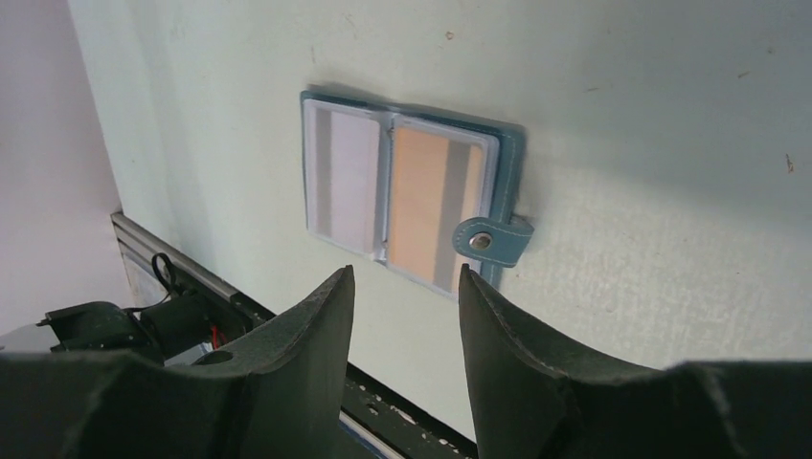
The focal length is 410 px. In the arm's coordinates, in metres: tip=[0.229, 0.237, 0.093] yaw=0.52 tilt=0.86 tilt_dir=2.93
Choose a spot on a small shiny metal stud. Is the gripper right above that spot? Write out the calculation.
Small shiny metal stud: at (481, 241)
Where the gripper would land: (473, 240)
Error right in the image ≈ 0.002 m
Error up in the image ≈ -0.001 m
Image right, in the arm's axes = (cos(yaw), sin(yaw)) = (cos(0.52), sin(0.52)) = (0.868, 0.497)
Image up, in the arm's axes = (-sin(yaw), cos(yaw)) = (-0.497, 0.868)
Move = error right · image right + error up · image up = 0.002 · (0.868, 0.497) + (-0.001) · (-0.497, 0.868) = (0.002, 0.000) m
Target = tip + move = (0.229, 0.237) + (0.002, 0.000) = (0.231, 0.237) m
Distance to move = √(0.002² + 0.000²) = 0.002 m
Lined up (within 0.02 m)? 0.002 < 0.02, so yes
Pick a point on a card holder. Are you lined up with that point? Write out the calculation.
Card holder: at (413, 169)
Where the gripper would land: (473, 240)
Error right in the image ≈ -0.054 m
Error up in the image ≈ 0.020 m
Image right, in the arm's axes = (cos(yaw), sin(yaw)) = (cos(0.52), sin(0.52)) = (0.868, 0.497)
Image up, in the arm's axes = (-sin(yaw), cos(yaw)) = (-0.497, 0.868)
Move = error right · image right + error up · image up = -0.054 · (0.868, 0.497) + 0.020 · (-0.497, 0.868) = (-0.057, -0.009) m
Target = tip + move = (0.229, 0.237) + (-0.057, -0.009) = (0.172, 0.228) m
Distance to move = √((-0.057)² + (-0.009)²) = 0.058 m
Lined up (within 0.02 m)? 0.058 ≥ 0.02, so no
